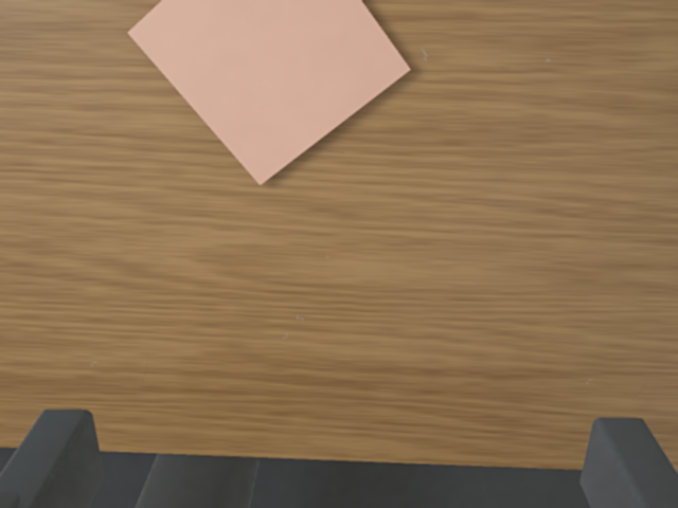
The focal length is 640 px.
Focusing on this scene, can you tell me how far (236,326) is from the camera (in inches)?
16.18

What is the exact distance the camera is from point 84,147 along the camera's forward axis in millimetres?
364

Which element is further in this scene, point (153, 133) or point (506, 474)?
point (506, 474)

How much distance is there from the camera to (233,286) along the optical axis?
1.307 ft

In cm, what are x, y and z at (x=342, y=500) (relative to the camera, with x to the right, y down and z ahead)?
(0.4, 27.7, 71.8)

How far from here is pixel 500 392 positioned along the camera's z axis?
0.425 meters

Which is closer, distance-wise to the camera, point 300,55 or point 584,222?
point 300,55

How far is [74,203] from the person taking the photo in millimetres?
379

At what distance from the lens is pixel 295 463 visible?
2.524 feet

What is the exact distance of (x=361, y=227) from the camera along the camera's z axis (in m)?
0.378

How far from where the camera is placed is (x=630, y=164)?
1.169 ft

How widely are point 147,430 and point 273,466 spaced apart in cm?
34.4

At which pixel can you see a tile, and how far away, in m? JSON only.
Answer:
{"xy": [270, 69], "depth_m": 0.335}

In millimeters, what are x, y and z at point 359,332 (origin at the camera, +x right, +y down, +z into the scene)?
(13, 51, 410)

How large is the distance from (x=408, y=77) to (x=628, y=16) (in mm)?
114

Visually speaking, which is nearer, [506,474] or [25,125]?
[25,125]

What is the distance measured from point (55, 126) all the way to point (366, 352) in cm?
23.0

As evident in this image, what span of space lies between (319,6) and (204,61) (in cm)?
6.6
